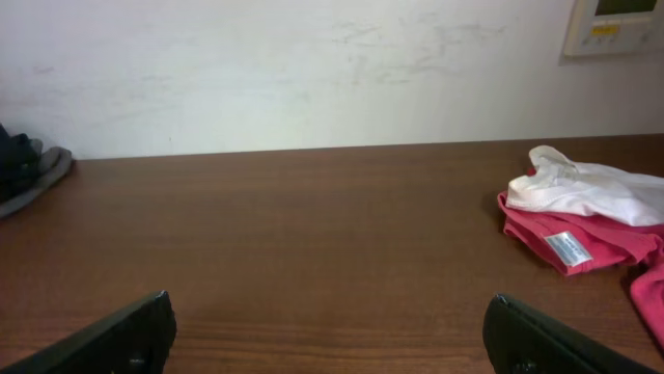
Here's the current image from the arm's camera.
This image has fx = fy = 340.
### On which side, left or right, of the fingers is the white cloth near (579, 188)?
right

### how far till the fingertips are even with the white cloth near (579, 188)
approx. 26.5 centimeters

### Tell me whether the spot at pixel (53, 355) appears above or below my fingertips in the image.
below

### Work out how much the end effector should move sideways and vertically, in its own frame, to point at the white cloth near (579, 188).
right 27.5 centimeters, down 8.5 centimeters

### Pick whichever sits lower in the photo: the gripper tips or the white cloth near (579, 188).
the gripper tips

